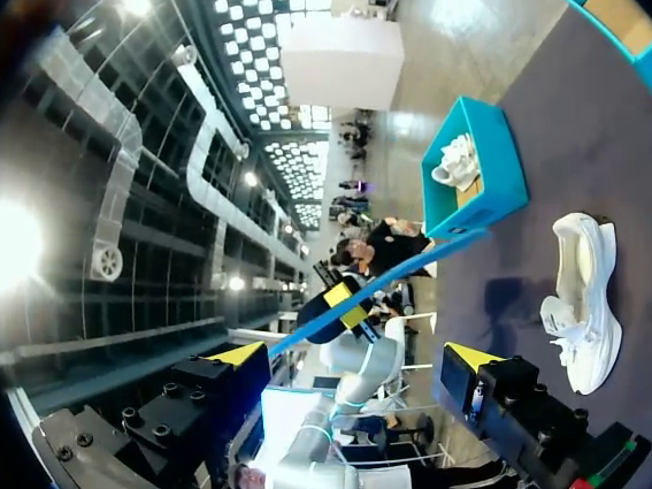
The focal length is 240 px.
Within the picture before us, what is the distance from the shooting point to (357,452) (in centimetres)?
217.3

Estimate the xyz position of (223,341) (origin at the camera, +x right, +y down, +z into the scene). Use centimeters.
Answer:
(-297.3, 265.2, 604.8)

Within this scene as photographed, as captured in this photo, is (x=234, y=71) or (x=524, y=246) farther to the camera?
(x=234, y=71)

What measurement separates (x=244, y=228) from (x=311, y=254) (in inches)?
89.24

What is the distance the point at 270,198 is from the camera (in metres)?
7.867

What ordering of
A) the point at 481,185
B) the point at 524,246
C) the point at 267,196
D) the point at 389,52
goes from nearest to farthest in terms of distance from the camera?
the point at 524,246
the point at 481,185
the point at 389,52
the point at 267,196

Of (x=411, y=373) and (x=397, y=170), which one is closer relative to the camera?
(x=411, y=373)

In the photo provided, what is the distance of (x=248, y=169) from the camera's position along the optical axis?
7.578 meters

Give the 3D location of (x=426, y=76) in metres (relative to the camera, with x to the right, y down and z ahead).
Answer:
(1.492, -2.756, 2.973)

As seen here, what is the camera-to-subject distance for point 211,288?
20.718 ft

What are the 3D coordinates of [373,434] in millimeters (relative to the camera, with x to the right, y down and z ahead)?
(539, 2493, 2426)

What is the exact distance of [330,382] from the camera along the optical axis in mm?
4611

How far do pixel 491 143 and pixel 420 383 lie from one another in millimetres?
3327

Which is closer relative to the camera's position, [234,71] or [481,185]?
[481,185]

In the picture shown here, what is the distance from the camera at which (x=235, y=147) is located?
6637 millimetres

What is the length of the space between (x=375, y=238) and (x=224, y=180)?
6.131 metres

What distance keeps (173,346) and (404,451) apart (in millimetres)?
5291

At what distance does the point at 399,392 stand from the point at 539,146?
4.190m

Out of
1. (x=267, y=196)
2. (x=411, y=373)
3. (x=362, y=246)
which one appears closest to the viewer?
(x=362, y=246)

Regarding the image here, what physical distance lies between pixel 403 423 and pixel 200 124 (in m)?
7.857

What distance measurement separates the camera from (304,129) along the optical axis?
24.436 ft

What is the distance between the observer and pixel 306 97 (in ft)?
18.684

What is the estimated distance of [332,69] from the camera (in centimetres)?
467.2
